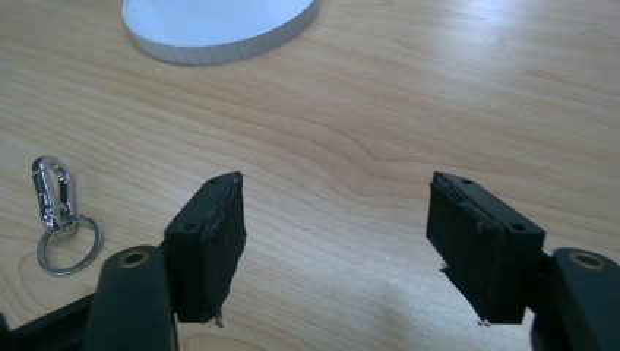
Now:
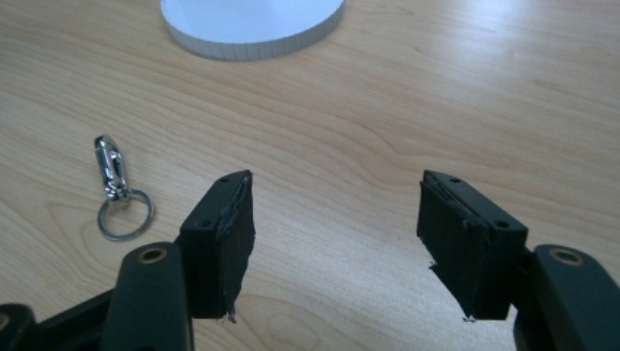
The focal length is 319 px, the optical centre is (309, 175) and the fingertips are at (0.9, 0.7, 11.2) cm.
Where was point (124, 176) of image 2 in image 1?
[71, 200]
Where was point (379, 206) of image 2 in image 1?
[354, 223]
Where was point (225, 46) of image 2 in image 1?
[189, 49]
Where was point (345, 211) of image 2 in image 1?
[316, 230]
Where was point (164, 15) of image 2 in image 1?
[125, 20]
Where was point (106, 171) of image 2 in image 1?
[44, 198]
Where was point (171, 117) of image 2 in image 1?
[129, 131]
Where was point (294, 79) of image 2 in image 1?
[264, 82]
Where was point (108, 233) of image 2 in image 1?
[49, 267]
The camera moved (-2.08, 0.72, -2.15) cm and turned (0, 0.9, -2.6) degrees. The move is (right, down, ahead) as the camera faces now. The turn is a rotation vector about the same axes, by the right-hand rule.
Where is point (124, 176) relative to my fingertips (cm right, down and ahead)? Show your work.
Match in image 1: (71, 200)
Lens distortion: small
Corrected for the turn = (71, 200) rotated by (0, -0.9, 2.6) degrees = (62, 189)
Disparity in x = 62 − 124 = -62 px
Pixels from centre = 62 − 309 = -247 px
Depth = (focal length × move right − pixels from centre × move ahead) / disparity = (319 × (-2.08) − (-247) × (-2.15)) / (-62) = (-663.52 − 531.05) / (-62) = -1194.57 / (-62) = 19.3 cm
Right of the camera ≈ -11.3 cm
Down from the camera ≈ 0.1 cm
Offset = (right, down, depth) − fingertips = (-11.3, 0.1, 19.3) − (0.9, 0.7, 11.2) = (-12.2, -0.6, 8.1) cm
Would the fingertips close on that exact spot? no
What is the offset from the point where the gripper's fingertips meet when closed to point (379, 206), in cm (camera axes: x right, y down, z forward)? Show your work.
Match in image 1: (354, 223)
Lens distortion: small
Corrected for the turn = (354, 223) rotated by (0, -0.9, 2.6) degrees = (347, 225)
Disparity in x = 347 − 379 = -32 px
Pixels from centre = 347 − 309 = 38 px
Depth = (focal length × move right − pixels from centre × move ahead) / disparity = (319 × (-2.08) − 38 × (-2.15)) / (-32) = (-663.52 − (-81.7)) / (-32) = -581.82 / (-32) = 18.2 cm
Right of the camera = (x − centre x) × depth / focal length = (379 − 309) × 18.2 / 319 = 4.0 cm
Down from the camera = (y − centre y) × depth / focal length = (206 − 175) × 18.2 / 319 = 1.8 cm
Offset = (right, down, depth) − fingertips = (4.0, 1.8, 18.2) − (0.9, 0.7, 11.2) = (3.1, 1.1, 7.0) cm
Would the fingertips close on that exact spot? no
